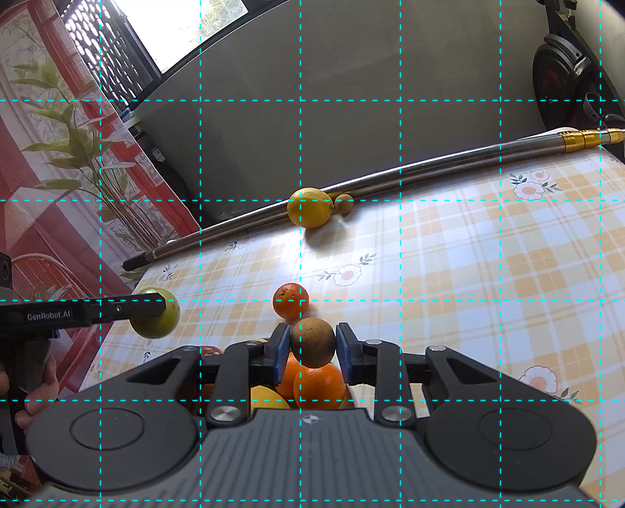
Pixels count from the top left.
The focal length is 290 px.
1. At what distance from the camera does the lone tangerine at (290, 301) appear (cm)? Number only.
29
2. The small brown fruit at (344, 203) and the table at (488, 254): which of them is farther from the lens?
small brown fruit
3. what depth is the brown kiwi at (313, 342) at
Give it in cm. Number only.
12
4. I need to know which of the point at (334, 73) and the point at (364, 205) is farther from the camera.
point at (334, 73)
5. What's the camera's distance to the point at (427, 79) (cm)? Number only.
104
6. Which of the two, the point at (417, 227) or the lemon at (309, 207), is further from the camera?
lemon at (309, 207)
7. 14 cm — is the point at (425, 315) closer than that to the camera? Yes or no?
no
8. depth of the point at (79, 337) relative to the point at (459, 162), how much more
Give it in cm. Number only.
34
